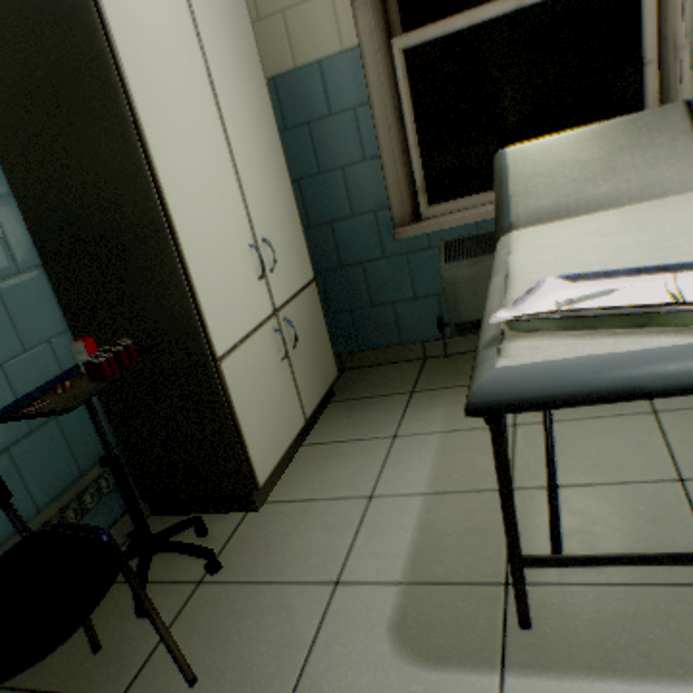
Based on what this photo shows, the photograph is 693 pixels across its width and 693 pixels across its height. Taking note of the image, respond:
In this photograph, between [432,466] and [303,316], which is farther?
[303,316]

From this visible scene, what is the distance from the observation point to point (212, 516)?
2.40 m

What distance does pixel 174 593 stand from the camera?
194 cm

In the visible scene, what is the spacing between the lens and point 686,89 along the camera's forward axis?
2.99 m

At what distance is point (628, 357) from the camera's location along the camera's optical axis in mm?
1159

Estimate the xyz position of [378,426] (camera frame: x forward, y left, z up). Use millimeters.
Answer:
(2889, -139, -392)

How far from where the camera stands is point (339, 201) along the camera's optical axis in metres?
3.49

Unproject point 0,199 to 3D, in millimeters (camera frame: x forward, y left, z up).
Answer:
(2112, 1192, 492)

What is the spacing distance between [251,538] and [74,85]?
1.59 m

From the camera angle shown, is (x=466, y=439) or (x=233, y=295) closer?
(x=233, y=295)

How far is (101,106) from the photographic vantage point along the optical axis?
6.43 ft

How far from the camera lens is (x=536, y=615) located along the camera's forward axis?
1.55m

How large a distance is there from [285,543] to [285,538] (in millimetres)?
38

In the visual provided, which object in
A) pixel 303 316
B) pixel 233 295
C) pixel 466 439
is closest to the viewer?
pixel 233 295

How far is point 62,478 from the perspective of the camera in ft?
6.93

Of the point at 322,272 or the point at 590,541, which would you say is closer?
the point at 590,541

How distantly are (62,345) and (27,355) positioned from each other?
18 centimetres

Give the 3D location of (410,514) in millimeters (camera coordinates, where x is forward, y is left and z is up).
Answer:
(2111, -220, -597)

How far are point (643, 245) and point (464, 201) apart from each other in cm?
167

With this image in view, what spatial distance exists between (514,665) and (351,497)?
1000mm

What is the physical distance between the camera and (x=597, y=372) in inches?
45.3

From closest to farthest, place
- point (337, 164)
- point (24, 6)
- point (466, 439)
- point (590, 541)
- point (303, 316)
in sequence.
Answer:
point (590, 541), point (24, 6), point (466, 439), point (303, 316), point (337, 164)

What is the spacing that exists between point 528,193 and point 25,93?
6.24 feet
